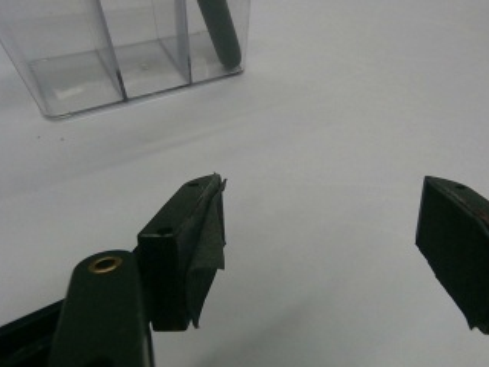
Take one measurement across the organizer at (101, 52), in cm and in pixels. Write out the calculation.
Actual size ≈ 12.4 cm
Edge pixels: (11, 58), (243, 58)
Apparent size = 243 - 11 = 232 px
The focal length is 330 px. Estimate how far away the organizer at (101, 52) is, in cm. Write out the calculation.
Depth = focal length × actual size / apparent size = 330 × 12.4 / 232 = 17.6 cm
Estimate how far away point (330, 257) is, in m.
0.161
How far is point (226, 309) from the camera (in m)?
0.138
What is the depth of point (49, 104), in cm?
17.7
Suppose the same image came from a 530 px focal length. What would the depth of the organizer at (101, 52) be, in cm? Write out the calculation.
Depth = focal length × actual size / apparent size = 530 × 12.4 / 232 = 28.3 cm
